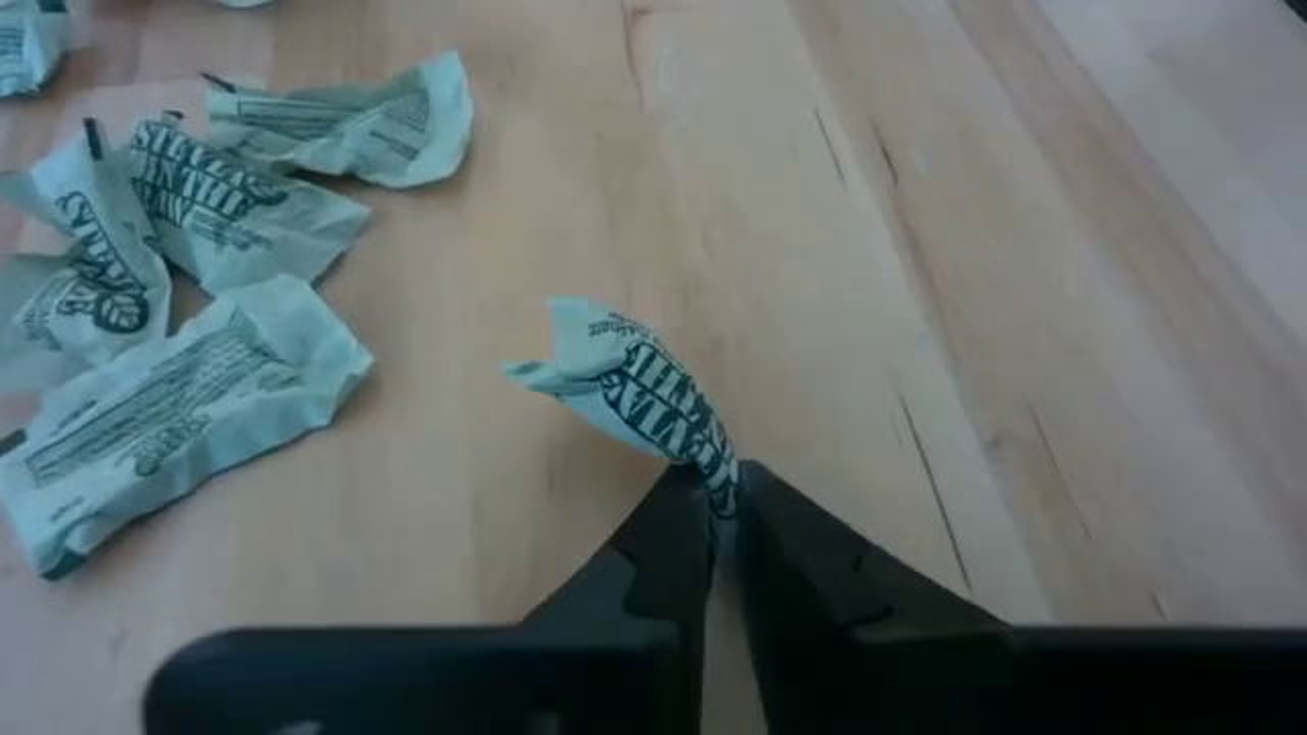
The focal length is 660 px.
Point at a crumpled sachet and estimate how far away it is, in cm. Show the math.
Pixel: (636, 388)
Edges: (552, 335), (735, 457)
Apparent size = √((735 − 552)² + (457 − 335)²) = 220 px
Real size ≈ 3.5 cm
Distance from the camera = focal length × real size / apparent size = 660 × 3.5 / 220 = 10.5 cm
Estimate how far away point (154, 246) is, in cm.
12.3
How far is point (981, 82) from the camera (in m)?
0.165
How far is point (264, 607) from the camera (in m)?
0.101
